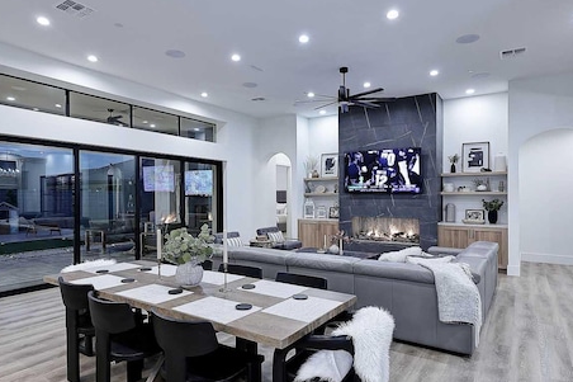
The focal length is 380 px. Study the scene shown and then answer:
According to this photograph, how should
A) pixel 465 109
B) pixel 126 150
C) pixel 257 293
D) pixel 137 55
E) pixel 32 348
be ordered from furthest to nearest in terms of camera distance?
1. pixel 465 109
2. pixel 126 150
3. pixel 137 55
4. pixel 32 348
5. pixel 257 293

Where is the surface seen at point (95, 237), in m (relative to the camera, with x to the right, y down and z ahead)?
(-3.42, 0.84, 6.61)

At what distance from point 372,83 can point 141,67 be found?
415 centimetres

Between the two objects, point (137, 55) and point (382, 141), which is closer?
point (137, 55)

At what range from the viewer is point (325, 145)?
10.1 meters

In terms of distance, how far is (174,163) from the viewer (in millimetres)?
8250

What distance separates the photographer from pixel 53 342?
375 cm

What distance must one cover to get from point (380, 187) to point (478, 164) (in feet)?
6.77

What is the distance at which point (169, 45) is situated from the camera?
5.31 m

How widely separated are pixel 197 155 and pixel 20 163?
11.4ft

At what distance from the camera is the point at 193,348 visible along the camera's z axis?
79.7 inches

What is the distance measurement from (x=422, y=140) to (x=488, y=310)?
420cm

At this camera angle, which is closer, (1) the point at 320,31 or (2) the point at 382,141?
(1) the point at 320,31

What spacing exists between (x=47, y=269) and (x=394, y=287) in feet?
18.7

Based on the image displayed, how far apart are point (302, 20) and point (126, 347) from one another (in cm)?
398

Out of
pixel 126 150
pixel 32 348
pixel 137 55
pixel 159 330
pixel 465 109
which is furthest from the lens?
pixel 465 109

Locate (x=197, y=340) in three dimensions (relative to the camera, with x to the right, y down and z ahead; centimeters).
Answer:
(-49, 81, 201)

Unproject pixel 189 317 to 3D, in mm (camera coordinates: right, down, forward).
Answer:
(-598, 780, 2272)

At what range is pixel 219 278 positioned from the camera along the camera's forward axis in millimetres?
3231

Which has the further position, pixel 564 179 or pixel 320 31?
pixel 564 179

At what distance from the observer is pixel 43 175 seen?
5.90m

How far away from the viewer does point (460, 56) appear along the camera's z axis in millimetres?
5877

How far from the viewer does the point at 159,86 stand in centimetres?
728
